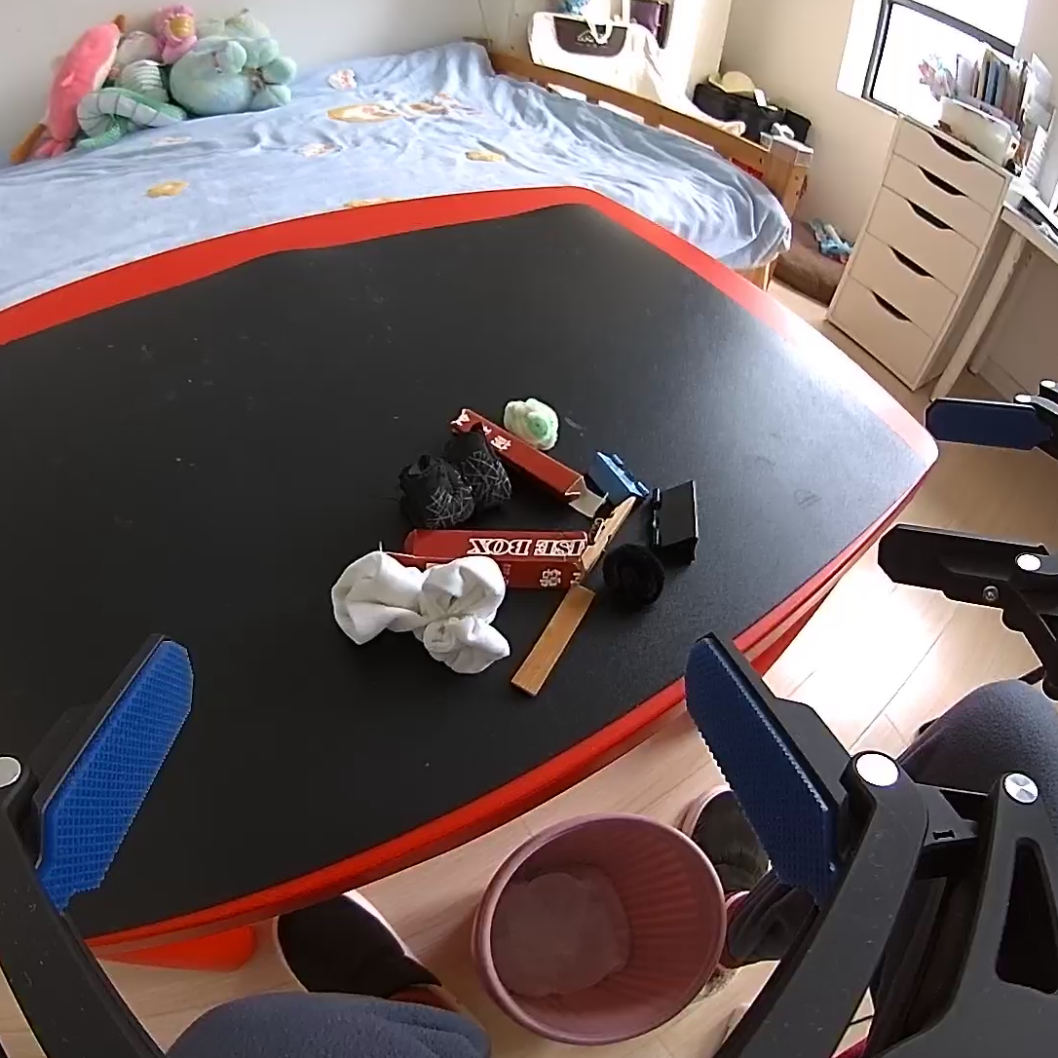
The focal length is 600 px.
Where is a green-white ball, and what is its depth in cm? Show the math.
Position in the image: (532, 423)
Endpoints: (504, 407), (559, 435)
Apparent span = sqrt((559 - 504)^2 + (435 - 407)^2) = 62 px
Actual span: about 3.6 cm
Depth = focal length * actual span / apparent span = 600 * 3.6 / 62 = 34.8 cm
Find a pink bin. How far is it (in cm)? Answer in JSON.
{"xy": [596, 925], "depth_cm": 49.0}
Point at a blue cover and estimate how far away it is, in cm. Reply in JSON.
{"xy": [238, 188], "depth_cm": 77.1}
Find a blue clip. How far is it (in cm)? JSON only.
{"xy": [616, 477], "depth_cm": 30.8}
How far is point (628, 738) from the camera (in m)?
0.229
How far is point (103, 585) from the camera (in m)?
0.259
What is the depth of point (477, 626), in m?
0.227
